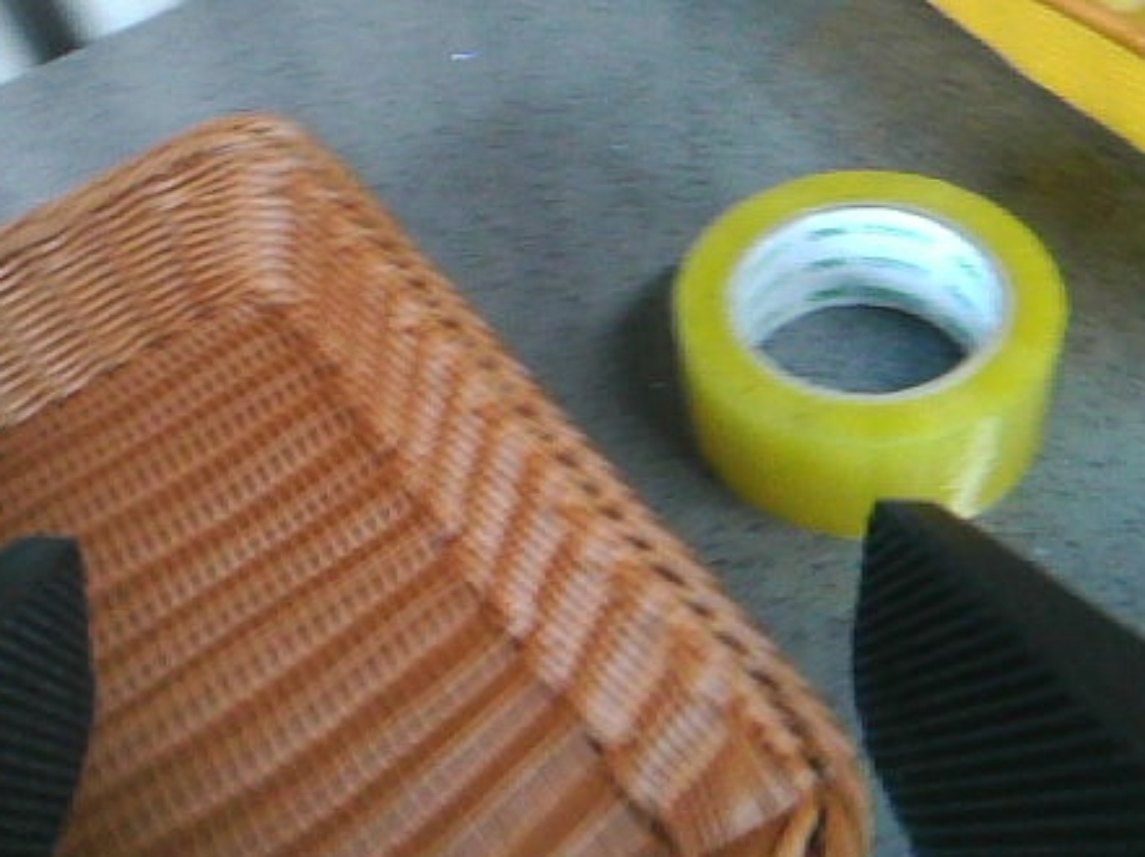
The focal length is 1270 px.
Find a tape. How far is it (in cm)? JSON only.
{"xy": [923, 248], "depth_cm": 41.5}
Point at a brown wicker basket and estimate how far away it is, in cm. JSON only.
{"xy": [432, 702], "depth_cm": 36.2}
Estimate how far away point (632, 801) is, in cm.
33.0
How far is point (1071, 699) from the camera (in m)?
0.07
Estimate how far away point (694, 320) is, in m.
0.40
